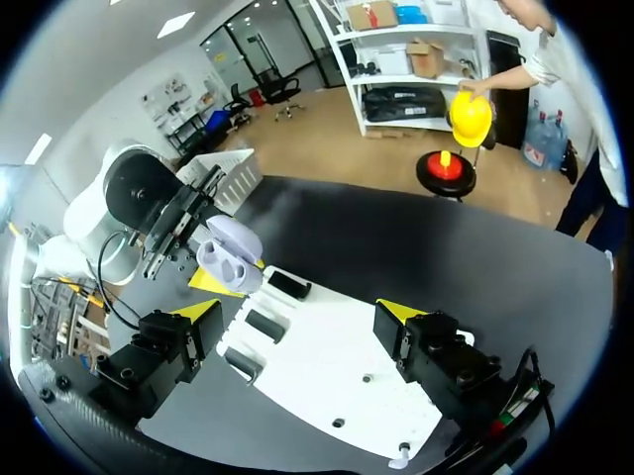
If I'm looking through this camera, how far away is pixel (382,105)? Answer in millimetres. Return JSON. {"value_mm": 1476}
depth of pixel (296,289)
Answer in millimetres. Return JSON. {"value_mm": 246}
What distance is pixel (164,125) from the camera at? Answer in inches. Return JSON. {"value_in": 104.7}
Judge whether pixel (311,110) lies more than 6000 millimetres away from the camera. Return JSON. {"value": false}
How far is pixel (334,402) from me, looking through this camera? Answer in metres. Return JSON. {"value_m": 0.167}
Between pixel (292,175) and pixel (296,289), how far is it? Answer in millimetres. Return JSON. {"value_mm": 1665}
